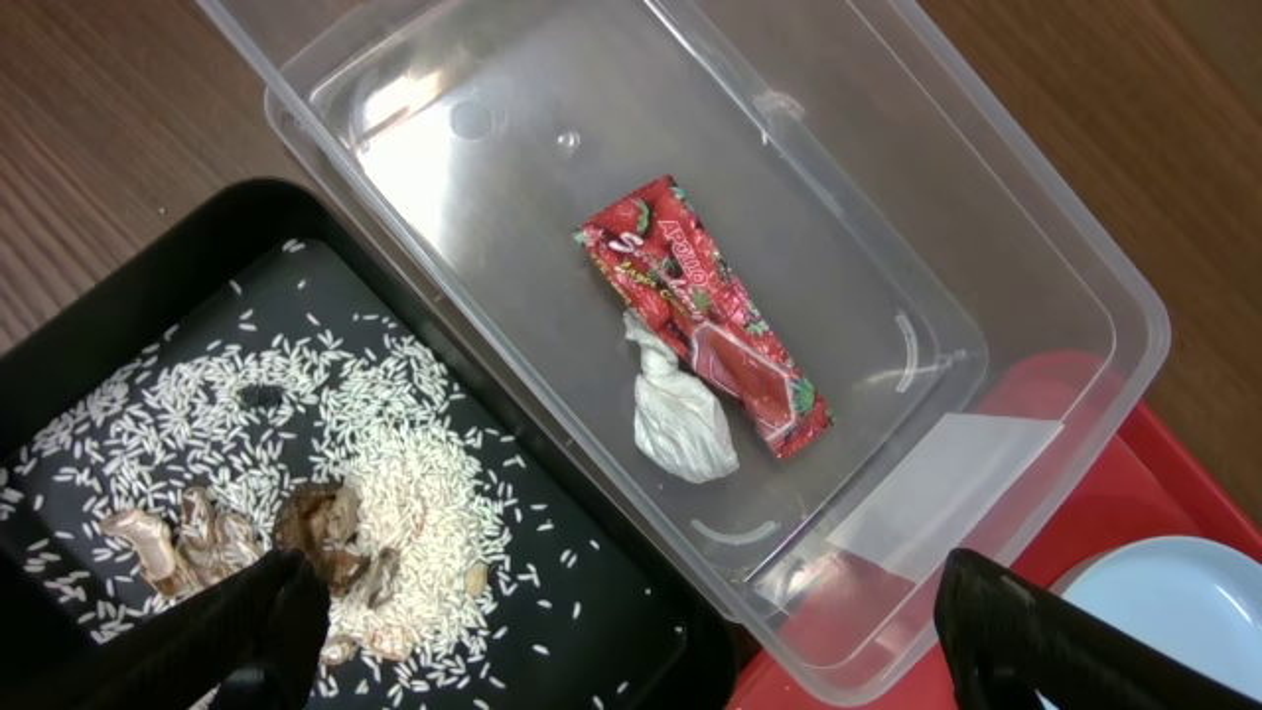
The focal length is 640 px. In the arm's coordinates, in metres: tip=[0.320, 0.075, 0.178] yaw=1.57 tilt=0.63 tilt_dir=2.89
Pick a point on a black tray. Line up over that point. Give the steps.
Black tray: at (667, 653)
Where the gripper would land: (553, 497)
Error right in the image ~ 0.051 m
Error up in the image ~ -0.067 m
Image right, in the arm's axes = (cos(yaw), sin(yaw)) = (cos(1.57), sin(1.57)) = (0.001, 1.000)
Image up, in the arm's axes = (-sin(yaw), cos(yaw)) = (-1.000, 0.001)
Move = error right * image right + error up * image up = 0.051 * (0.001, 1.000) + (-0.067) * (-1.000, 0.001) = (0.067, 0.051) m
Target = tip + move = (0.320, 0.075) + (0.067, 0.051) = (0.387, 0.126) m
Length of the move = sqrt(0.067**2 + 0.051**2) = 0.084 m
Lined up before moving (within 0.02 m)? 0.084 >= 0.02, so no
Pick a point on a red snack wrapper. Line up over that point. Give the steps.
Red snack wrapper: at (645, 239)
Where the gripper would land: (553, 497)
Error right in the image ~ 0.036 m
Error up in the image ~ 0.112 m
Image right, in the arm's axes = (cos(yaw), sin(yaw)) = (cos(1.57), sin(1.57)) = (0.001, 1.000)
Image up, in the arm's axes = (-sin(yaw), cos(yaw)) = (-1.000, 0.001)
Move = error right * image right + error up * image up = 0.036 * (0.001, 1.000) + 0.112 * (-1.000, 0.001) = (-0.112, 0.036) m
Target = tip + move = (0.320, 0.075) + (-0.112, 0.036) = (0.208, 0.111) m
Length of the move = sqrt((-0.112)**2 + 0.036**2) = 0.118 m
Lined up before moving (within 0.02 m)? 0.118 >= 0.02, so no
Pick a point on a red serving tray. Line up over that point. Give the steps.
Red serving tray: at (1150, 494)
Where the gripper would land: (553, 497)
Error right in the image ~ 0.308 m
Error up in the image ~ 0.001 m
Image right, in the arm's axes = (cos(yaw), sin(yaw)) = (cos(1.57), sin(1.57)) = (0.001, 1.000)
Image up, in the arm's axes = (-sin(yaw), cos(yaw)) = (-1.000, 0.001)
Move = error right * image right + error up * image up = 0.308 * (0.001, 1.000) + 0.001 * (-1.000, 0.001) = (-0.001, 0.308) m
Target = tip + move = (0.320, 0.075) + (-0.001, 0.308) = (0.319, 0.383) m
Length of the move = sqrt((-0.001)**2 + 0.308**2) = 0.308 m
Lined up before moving (within 0.02 m)? 0.308 >= 0.02, so no
